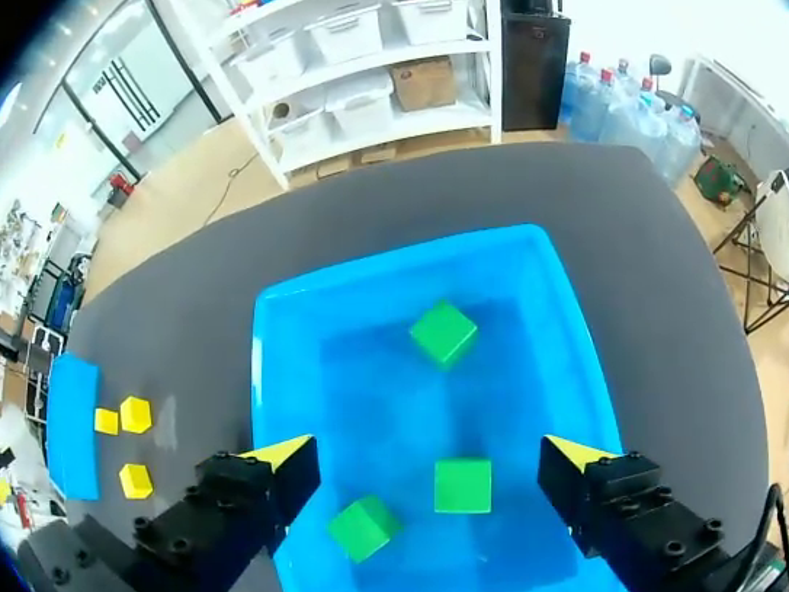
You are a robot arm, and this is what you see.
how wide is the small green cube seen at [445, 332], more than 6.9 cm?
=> no
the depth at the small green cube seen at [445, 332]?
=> About 17.9 cm.
